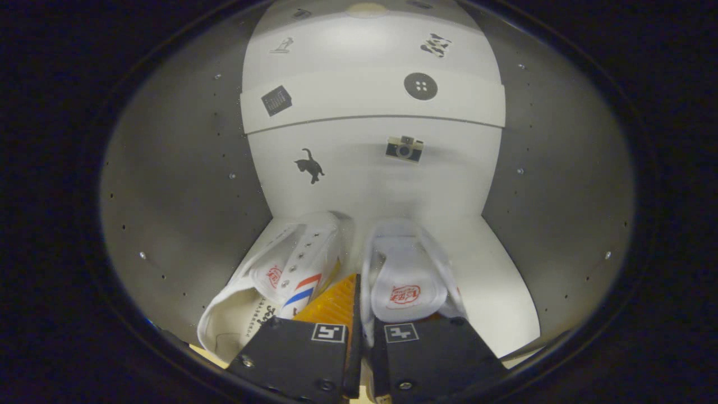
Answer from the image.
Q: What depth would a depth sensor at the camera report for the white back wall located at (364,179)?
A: I'd estimate 23.0 cm.
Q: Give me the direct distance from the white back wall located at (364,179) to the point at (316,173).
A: Close to 6.4 cm.
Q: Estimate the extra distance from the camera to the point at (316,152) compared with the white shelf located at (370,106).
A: It's 3.6 cm deeper.
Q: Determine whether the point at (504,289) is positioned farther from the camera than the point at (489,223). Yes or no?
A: no
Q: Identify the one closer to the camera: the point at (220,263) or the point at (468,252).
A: That's the point at (220,263).
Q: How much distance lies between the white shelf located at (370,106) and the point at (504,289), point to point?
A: ~27.6 cm
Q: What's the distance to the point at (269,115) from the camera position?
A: I'd estimate 18.0 cm.
